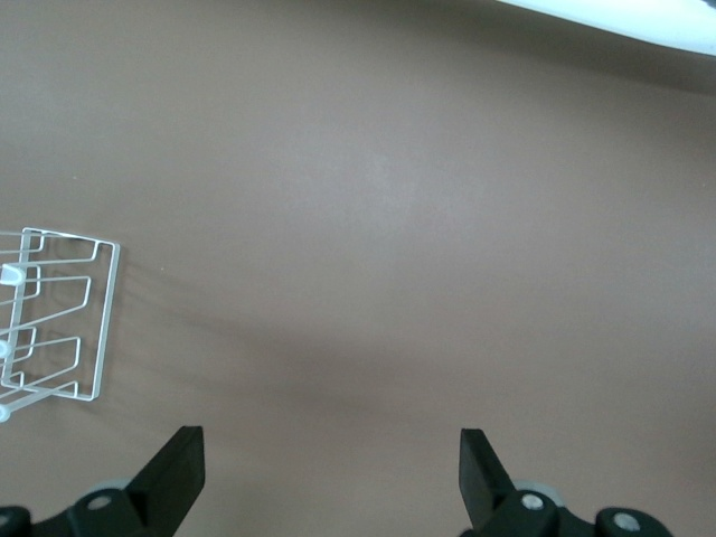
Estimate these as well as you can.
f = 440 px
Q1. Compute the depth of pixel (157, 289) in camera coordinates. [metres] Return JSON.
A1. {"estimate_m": 0.599}

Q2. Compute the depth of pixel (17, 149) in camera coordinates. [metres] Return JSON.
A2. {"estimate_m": 0.594}

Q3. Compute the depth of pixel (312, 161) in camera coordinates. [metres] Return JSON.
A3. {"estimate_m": 0.580}

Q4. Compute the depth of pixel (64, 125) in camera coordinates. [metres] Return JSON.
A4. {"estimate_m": 0.590}

